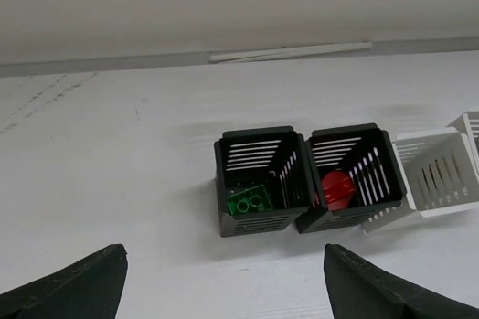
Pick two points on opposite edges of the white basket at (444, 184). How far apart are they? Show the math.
Actual span ≈ 8.4 cm
Edges: (406, 134), (427, 216)
Span in pixels = sqrt((427 - 406)^2 + (216 - 134)^2) = 85 px
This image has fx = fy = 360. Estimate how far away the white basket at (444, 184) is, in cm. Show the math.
Depth = focal length * actual span / span in pixels = 360 * 8.4 / 85 = 35.6 cm
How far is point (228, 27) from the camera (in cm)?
46.7
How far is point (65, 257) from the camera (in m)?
0.39
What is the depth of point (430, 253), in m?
0.44
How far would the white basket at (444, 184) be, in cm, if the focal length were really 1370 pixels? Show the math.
Depth = focal length * actual span / span in pixels = 1370 * 8.4 / 85 = 135.4 cm
